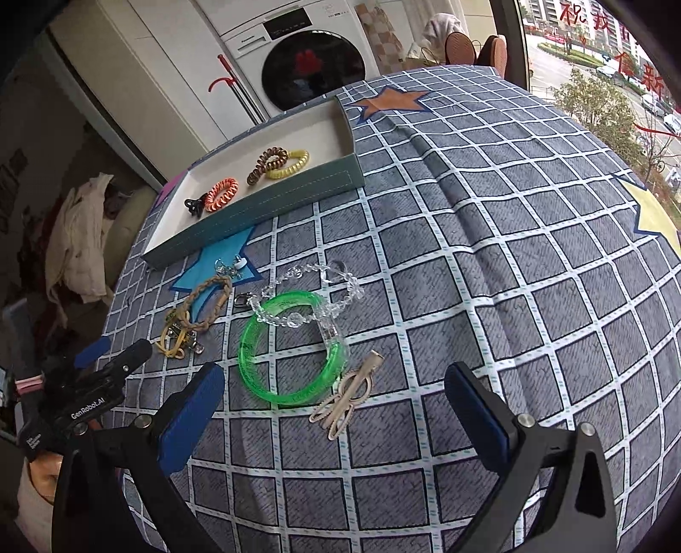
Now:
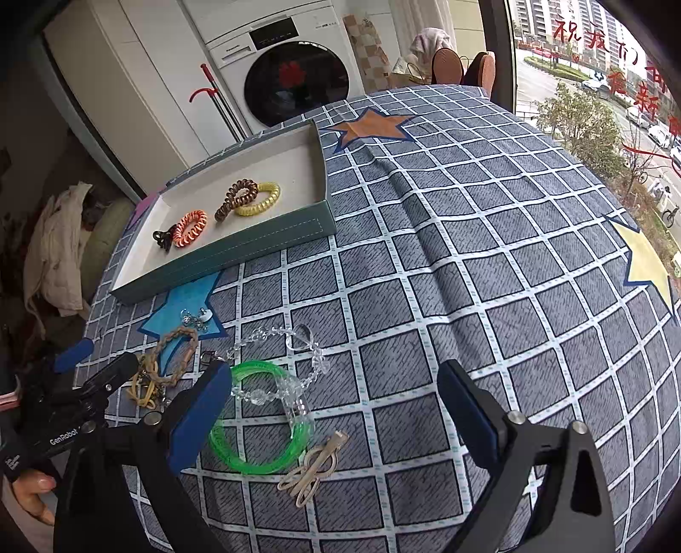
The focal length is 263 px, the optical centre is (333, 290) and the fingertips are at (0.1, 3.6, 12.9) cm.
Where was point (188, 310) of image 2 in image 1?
[223, 260]
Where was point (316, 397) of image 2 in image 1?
[351, 322]
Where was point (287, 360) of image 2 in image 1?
[321, 292]
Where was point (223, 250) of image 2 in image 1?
[256, 204]
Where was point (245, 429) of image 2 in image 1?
[278, 363]
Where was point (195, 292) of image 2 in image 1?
[228, 246]
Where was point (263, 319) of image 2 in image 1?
[298, 260]
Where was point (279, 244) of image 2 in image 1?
[311, 196]
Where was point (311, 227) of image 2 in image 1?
[341, 179]
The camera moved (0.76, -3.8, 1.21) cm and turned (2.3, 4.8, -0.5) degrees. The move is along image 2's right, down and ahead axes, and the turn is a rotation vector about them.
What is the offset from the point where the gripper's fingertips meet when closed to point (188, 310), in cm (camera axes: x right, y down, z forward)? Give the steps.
Same point in image 1: (223, 260)
Lens distortion: too large to triangulate
Depth by eye ~ 22.3 cm
Right of the camera ~ -13.8 cm
Down from the camera ~ 1.9 cm
Offset = (right, down, depth) - fingertips = (-13.8, 1.9, 22.3) - (0.1, 3.6, 12.9) = (-13.9, -1.7, 9.4) cm
Would the fingertips close on that exact spot? no
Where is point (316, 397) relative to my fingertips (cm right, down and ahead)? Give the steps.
Same point in image 1: (351, 322)
Lens distortion: too large to triangulate
Depth by eye ~ 15.0 cm
Right of the camera ~ -1.0 cm
Down from the camera ~ 6.5 cm
Offset = (right, down, depth) - fingertips = (-1.0, 6.5, 15.0) - (0.1, 3.6, 12.9) = (-1.1, 2.9, 2.1) cm
Would the fingertips close on that exact spot? no
